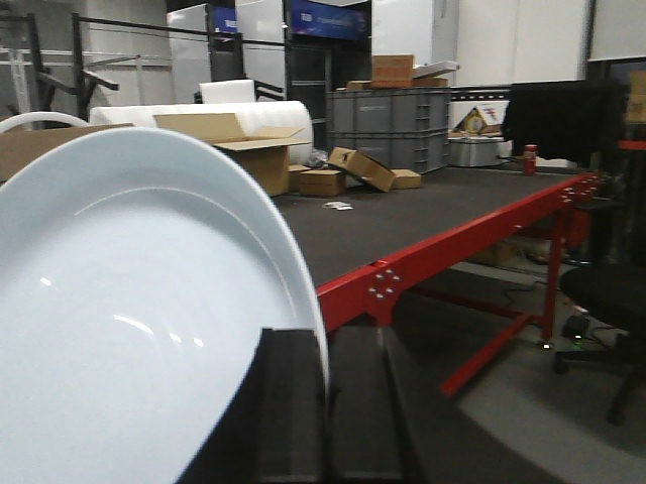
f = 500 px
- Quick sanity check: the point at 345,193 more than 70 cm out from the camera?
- yes
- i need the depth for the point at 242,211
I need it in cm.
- 16.8 cm
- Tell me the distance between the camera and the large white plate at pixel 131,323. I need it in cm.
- 18.0 cm
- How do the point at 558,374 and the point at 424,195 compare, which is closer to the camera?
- the point at 424,195
